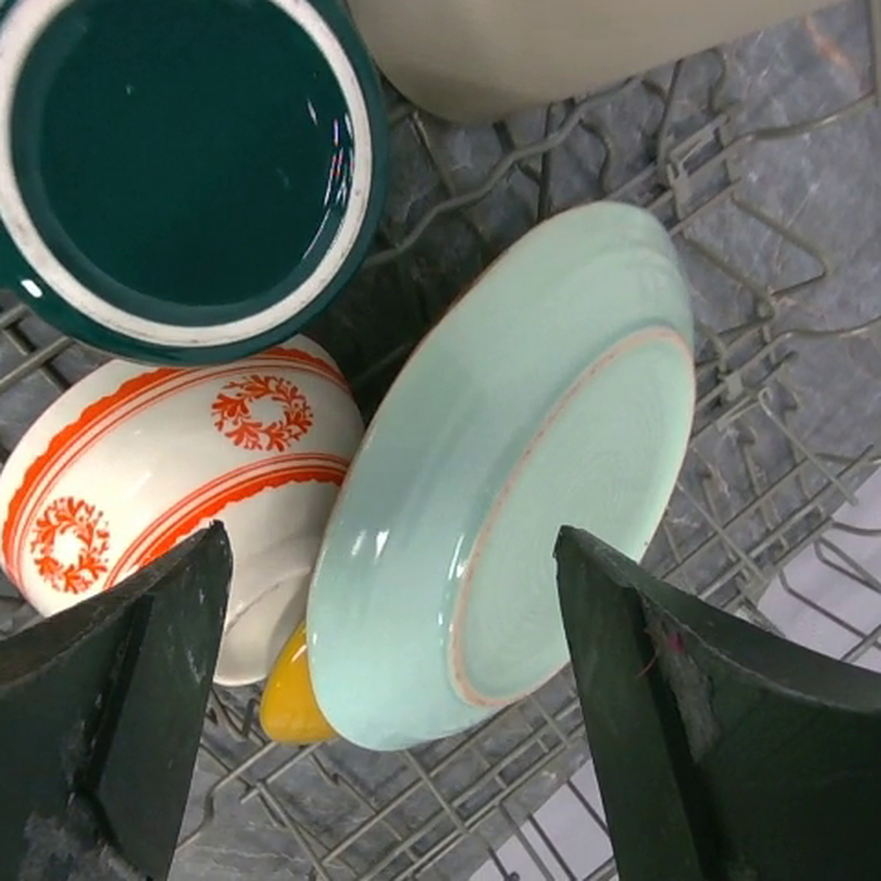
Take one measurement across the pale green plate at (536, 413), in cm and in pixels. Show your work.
True size ≈ 18.0 cm
Edges: (378, 747), (644, 214)
Size in the image = √((644 − 378)² + (747 − 214)²) = 596 px
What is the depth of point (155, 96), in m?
0.12
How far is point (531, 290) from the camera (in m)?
0.18
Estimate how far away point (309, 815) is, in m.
0.34
